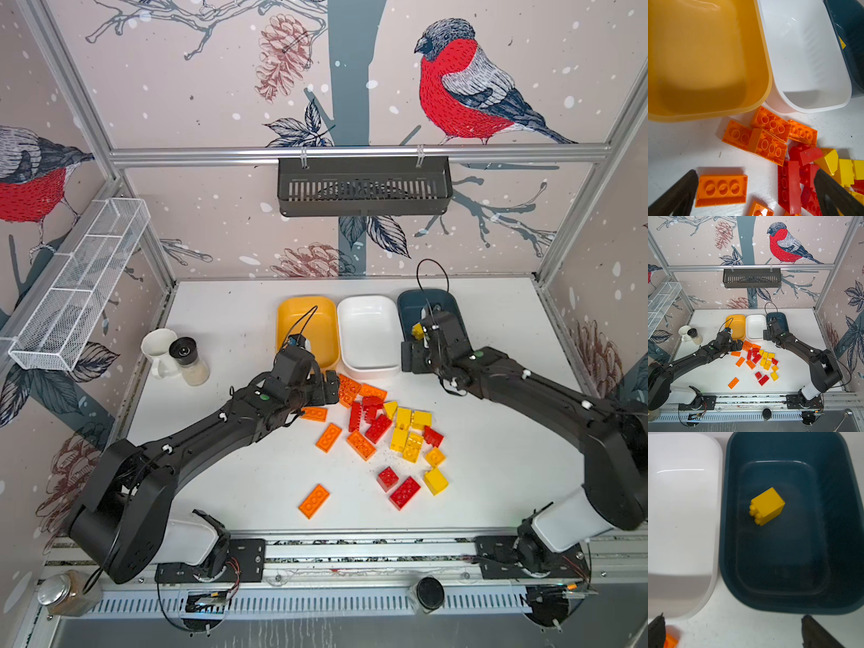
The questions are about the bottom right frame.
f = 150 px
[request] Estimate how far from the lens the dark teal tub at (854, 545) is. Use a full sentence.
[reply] Relative to the camera, the dark teal tub at (854, 545) sits at a depth of 7.8 inches.
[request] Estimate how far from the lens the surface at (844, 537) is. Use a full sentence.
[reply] Relative to the camera, the surface at (844, 537) sits at a depth of 8.4 inches.
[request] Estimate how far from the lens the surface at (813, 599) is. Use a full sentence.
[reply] Relative to the camera, the surface at (813, 599) sits at a depth of 8.1 inches.
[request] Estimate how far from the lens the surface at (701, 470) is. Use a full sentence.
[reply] Relative to the camera, the surface at (701, 470) sits at a depth of 10.2 inches.
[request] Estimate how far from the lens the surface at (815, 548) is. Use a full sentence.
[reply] Relative to the camera, the surface at (815, 548) sits at a depth of 9.4 inches.
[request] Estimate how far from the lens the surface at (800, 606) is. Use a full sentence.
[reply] Relative to the camera, the surface at (800, 606) sits at a depth of 6.3 inches.
